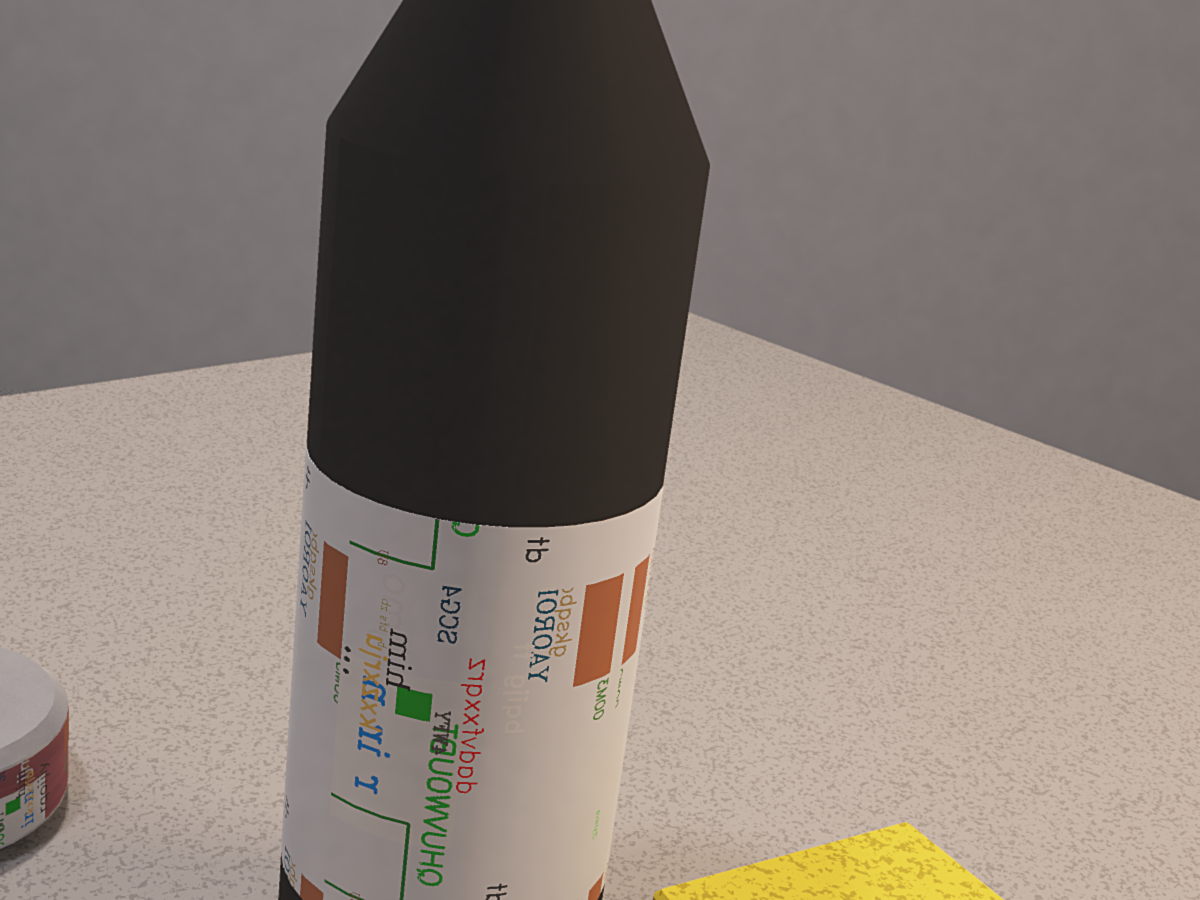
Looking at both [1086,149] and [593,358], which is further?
[1086,149]

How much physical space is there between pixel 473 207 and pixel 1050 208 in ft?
9.020

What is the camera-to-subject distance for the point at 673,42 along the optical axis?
277.8 centimetres

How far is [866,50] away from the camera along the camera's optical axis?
110.00 inches

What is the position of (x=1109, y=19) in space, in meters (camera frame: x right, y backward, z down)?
(0.902, -2.790, -0.762)

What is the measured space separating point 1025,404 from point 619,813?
2650mm

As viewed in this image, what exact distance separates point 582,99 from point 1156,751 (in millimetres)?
408

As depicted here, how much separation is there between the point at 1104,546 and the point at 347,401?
561 mm

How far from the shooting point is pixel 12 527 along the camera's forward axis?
26.53 inches

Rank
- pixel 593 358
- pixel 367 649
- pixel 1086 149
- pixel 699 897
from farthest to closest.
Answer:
pixel 1086 149 > pixel 699 897 > pixel 367 649 > pixel 593 358

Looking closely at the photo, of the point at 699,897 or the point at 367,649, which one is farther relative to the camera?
the point at 699,897

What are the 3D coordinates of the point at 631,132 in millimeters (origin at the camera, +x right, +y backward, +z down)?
(7, -331, -67)

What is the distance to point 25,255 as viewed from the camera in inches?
113.00

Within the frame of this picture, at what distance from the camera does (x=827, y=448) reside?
0.902 meters

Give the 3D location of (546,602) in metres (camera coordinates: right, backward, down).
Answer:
(-0.012, -0.358, 0.035)

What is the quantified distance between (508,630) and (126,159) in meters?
2.654

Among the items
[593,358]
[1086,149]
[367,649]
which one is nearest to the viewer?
[593,358]

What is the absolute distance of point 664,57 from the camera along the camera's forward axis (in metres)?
0.345

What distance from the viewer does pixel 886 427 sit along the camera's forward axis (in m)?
0.951

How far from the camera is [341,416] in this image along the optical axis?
354 millimetres

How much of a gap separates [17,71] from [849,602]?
2.452 meters

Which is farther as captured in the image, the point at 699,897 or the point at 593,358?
the point at 699,897

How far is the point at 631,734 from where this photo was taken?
0.575 m
